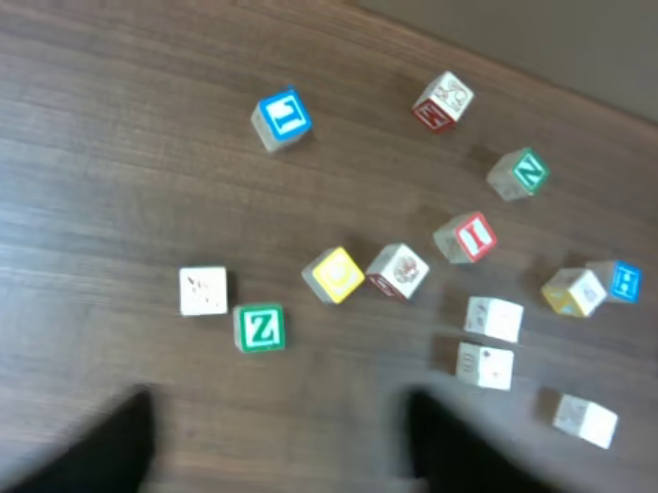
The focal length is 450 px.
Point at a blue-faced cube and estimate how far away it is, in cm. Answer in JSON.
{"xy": [280, 117], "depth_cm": 31.4}
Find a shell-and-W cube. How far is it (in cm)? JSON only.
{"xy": [442, 104], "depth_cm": 34.8}
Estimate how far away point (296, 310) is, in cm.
33.8
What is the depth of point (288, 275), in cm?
33.9
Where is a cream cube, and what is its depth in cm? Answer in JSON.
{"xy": [494, 319], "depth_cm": 34.6}
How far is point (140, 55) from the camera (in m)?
0.323
